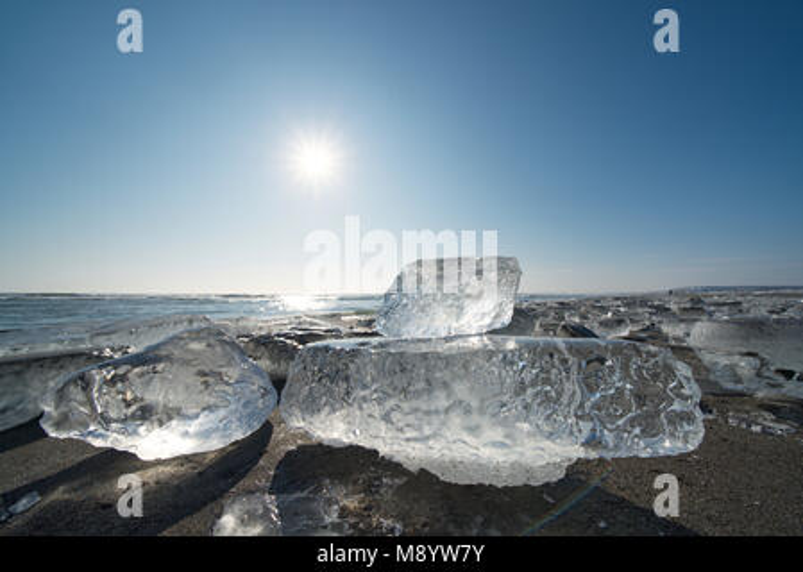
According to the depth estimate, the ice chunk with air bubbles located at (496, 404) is 44.9 centimeters from the camera.
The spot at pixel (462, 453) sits 44.8 centimeters from the camera.
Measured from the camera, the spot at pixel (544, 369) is 45.8 centimeters away.
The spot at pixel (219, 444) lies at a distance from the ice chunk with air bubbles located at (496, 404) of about 35.1 centimeters.
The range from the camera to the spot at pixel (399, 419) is 46.3 centimeters.
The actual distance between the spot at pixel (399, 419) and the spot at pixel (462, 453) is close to 8.0 centimeters.
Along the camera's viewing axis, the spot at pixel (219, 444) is 50.4 centimeters out.
